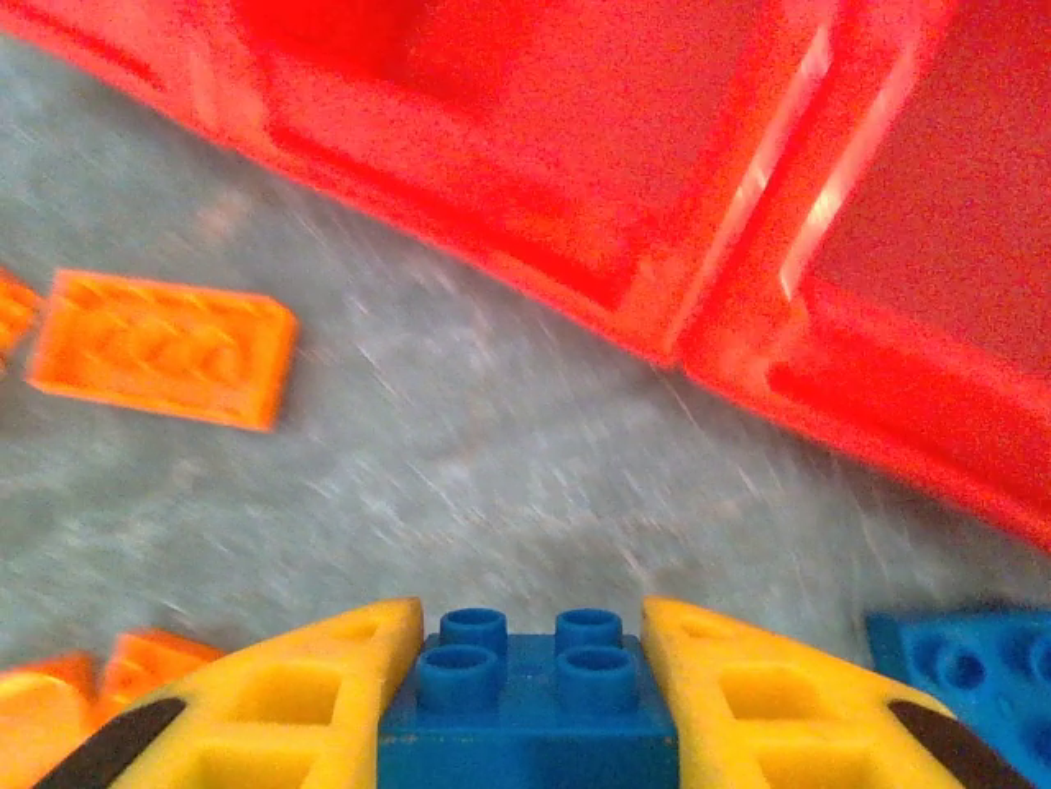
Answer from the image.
the orange brick at (188,352) or the red tray at (785,196) nearer camera:
The red tray.
the orange brick at (188,352) grasp width:
33 mm.
viewer distance to the blue lego at (498,710):
70 mm.
the orange brick at (188,352) to the blue lego at (498,710) straight line:
135 mm.
